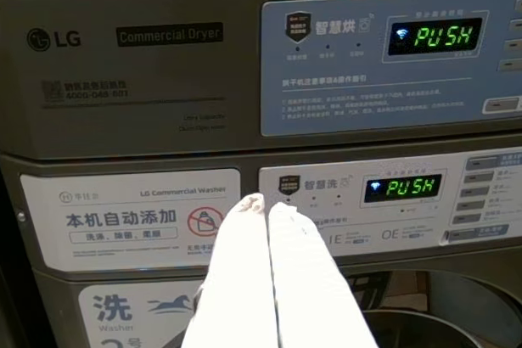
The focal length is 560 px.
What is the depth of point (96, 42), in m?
0.396
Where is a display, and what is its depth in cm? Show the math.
Position in the image: (439, 35)
Edges: (389, 39), (480, 33)
Span in pixels = √((480 − 389)² + (39 − 33)²) = 91 px
Actual span ≈ 7.0 cm
Distance = focal length × actual span ÷ span in pixels = 560 × 7.0 ÷ 91 = 43.1 cm
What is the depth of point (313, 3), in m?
0.388
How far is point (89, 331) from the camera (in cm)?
58.3
